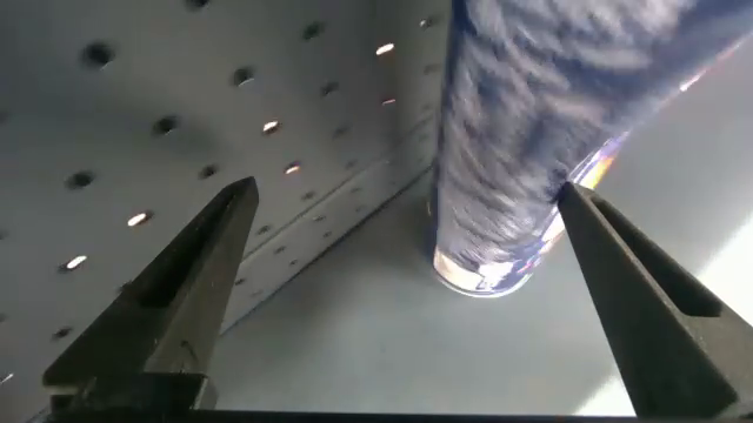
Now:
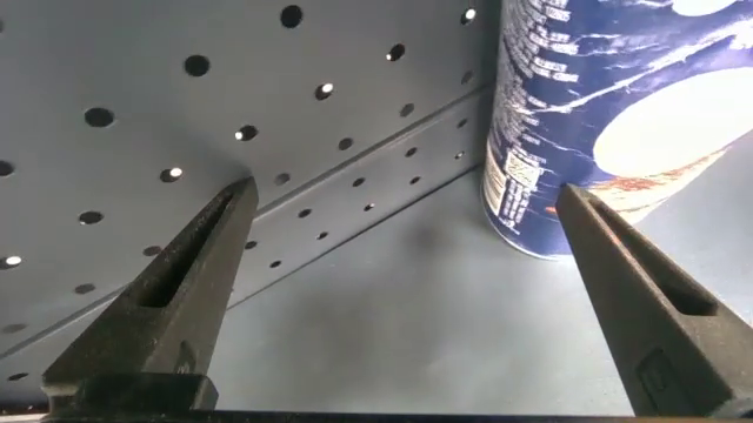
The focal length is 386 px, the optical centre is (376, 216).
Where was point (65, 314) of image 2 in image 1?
hidden
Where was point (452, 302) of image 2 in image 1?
[393, 312]
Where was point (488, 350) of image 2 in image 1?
[425, 345]
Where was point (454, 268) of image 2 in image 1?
[392, 285]
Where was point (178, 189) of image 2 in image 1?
hidden
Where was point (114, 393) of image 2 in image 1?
on the gripper
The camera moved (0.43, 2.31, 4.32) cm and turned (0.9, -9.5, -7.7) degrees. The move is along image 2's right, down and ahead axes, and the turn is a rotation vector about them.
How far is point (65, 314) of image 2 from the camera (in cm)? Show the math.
Match in image 1: hidden, so can't triangulate
Estimated depth ≈ 13.3 cm
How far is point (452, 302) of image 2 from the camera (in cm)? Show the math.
Match in image 1: (393, 312)
Lens distortion: small
Without the rotation = (393, 312) rotated by (-0.9, 9.5, 7.7) degrees = (444, 326)
Shift in y = 326 − 302 = 24 px
Pixels from centre = 326 − 216 = 110 px
Depth = (focal length × move down − pixels from centre × move ahead) / shift = (386 × 2.31 − 110 × 4.32) / 24 = (891.66 − 475.2) / 24 = 416.46 / 24 = 17.4 cm
